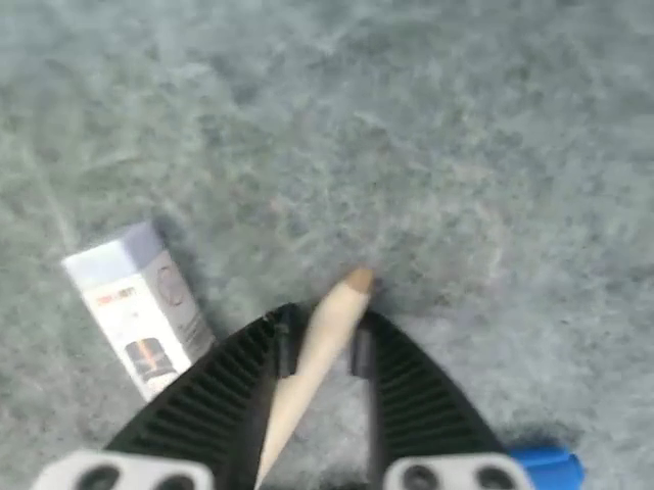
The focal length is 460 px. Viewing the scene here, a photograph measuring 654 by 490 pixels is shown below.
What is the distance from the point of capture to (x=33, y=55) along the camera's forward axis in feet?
0.32

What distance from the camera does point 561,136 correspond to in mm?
99

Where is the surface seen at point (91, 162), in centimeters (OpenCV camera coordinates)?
(-5.6, -1.9, 10.7)

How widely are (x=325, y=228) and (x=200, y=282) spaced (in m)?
0.04

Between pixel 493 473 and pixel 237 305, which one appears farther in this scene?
pixel 237 305

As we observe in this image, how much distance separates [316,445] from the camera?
0.14 meters

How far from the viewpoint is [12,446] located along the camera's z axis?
5.63 inches

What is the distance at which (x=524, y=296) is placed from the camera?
11.4 centimetres

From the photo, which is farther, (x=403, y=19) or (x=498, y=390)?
(x=498, y=390)

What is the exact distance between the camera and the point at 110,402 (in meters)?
0.13

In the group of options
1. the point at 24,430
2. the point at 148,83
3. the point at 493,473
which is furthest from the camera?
the point at 24,430

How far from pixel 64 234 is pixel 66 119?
2.8 centimetres

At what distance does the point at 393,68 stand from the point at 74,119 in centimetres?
7.1

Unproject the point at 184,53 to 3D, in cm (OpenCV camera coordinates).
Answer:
(-3.2, -4.0, 9.7)

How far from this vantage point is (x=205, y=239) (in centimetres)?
11.2

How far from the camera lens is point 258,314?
0.12 meters

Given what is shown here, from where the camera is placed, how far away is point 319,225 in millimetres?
109

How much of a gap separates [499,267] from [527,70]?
0.145 ft

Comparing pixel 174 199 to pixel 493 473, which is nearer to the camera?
pixel 493 473

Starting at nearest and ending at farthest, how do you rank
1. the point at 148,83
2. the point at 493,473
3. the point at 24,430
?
the point at 493,473 < the point at 148,83 < the point at 24,430

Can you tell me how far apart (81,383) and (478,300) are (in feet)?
0.37

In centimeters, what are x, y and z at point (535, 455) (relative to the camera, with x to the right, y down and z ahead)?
(5.5, 5.8, 12.8)

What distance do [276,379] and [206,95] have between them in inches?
2.69
